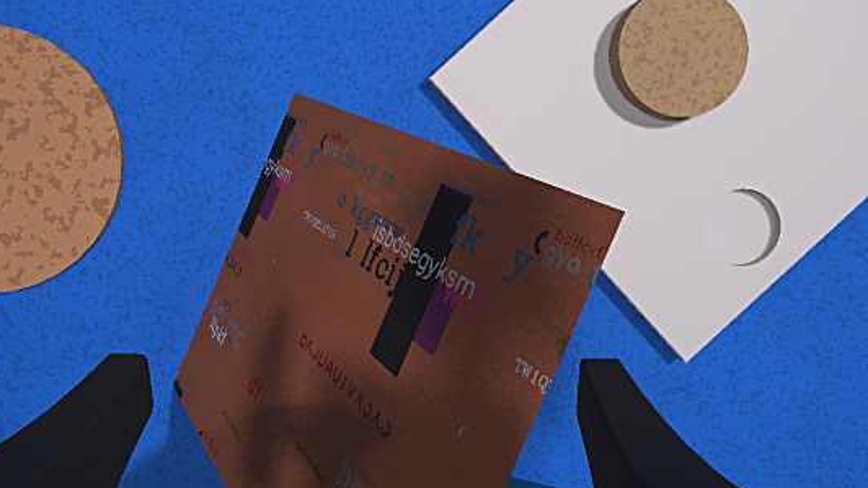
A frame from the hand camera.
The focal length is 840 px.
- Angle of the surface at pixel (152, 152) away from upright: 90°
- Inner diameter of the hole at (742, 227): 27 mm
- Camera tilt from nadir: 8°
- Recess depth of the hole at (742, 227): 4 mm
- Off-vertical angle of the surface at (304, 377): 27°
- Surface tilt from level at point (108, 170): 0°
